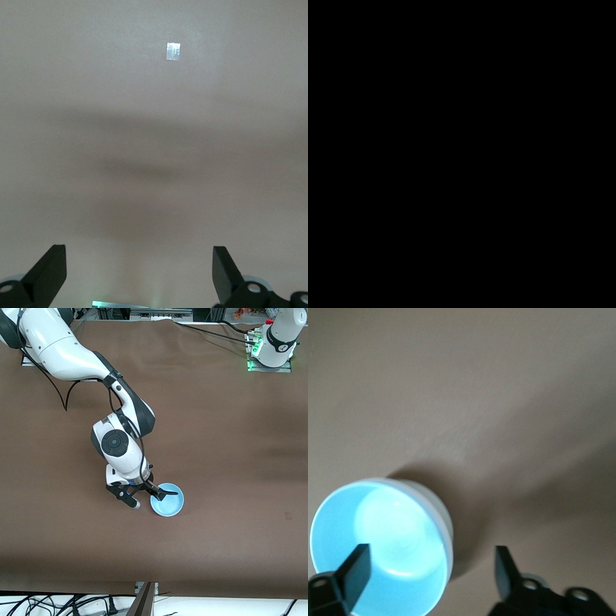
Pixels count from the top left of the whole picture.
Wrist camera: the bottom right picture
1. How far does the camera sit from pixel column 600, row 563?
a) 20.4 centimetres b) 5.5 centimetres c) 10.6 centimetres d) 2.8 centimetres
a
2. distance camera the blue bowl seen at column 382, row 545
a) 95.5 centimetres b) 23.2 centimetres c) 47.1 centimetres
b
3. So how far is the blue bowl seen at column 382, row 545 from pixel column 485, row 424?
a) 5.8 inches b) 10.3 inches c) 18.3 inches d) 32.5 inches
a
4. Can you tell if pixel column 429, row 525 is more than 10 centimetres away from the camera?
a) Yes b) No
a
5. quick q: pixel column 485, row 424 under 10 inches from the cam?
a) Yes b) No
a
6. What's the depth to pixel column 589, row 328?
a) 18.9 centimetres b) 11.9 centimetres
a
